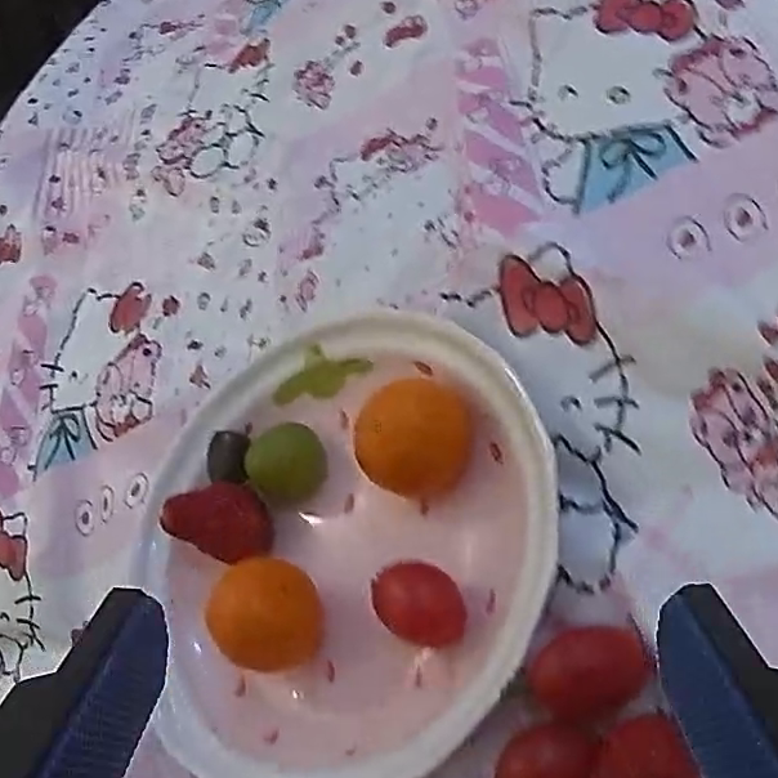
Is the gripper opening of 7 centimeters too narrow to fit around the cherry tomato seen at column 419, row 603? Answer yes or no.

no

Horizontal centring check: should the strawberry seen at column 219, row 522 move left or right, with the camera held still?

right

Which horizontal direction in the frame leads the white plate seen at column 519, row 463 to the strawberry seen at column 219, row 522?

left

